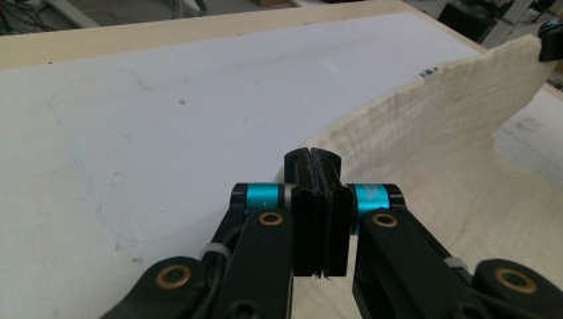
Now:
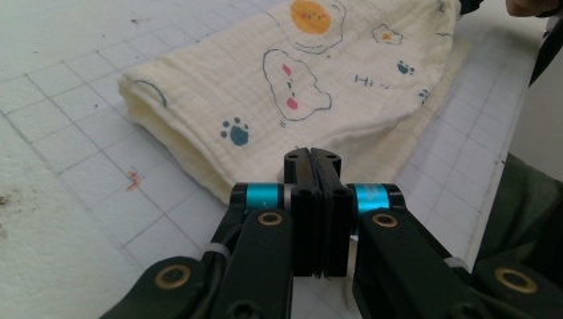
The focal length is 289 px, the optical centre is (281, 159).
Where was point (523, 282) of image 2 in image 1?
on the gripper
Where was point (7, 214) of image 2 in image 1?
out of view
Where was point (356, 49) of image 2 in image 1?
hidden
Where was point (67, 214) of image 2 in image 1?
out of view
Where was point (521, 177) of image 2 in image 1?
out of view
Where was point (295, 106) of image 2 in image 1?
out of view
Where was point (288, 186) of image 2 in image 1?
on the gripper
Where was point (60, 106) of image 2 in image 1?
out of view
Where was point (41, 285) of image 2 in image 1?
out of view
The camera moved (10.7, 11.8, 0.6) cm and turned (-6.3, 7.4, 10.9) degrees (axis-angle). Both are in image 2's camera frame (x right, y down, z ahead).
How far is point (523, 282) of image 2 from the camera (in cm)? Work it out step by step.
Same point in image 1: it moves with the camera, so can't triangulate
Depth by eye ≈ 5.5 cm
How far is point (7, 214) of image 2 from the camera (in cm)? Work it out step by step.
Same point in image 1: out of view, so can't triangulate
Depth by eye ≈ 11.5 cm
